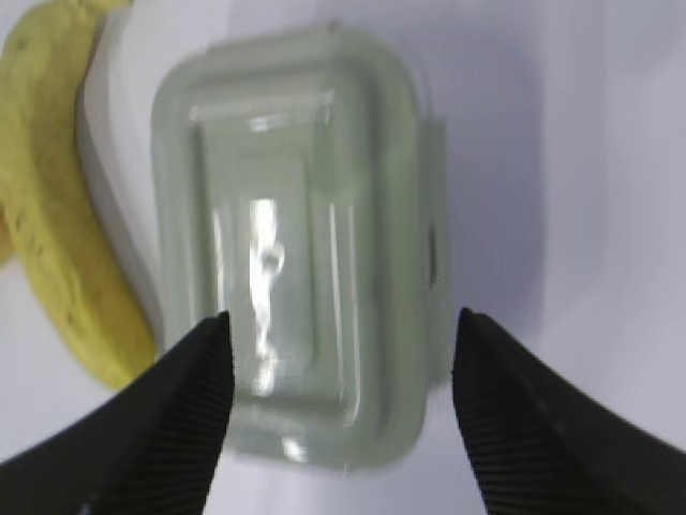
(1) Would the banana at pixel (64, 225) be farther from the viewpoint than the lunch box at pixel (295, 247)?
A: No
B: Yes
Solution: B
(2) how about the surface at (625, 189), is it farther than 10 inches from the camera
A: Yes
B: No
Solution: B
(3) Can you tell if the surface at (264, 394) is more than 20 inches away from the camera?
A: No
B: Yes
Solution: A
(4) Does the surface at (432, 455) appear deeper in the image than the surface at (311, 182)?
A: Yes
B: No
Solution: A
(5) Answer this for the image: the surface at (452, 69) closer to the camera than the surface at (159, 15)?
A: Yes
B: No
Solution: A
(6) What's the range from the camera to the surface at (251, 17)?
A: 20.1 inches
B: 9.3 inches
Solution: B
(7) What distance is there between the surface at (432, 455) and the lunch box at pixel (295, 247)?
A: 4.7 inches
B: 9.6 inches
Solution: A
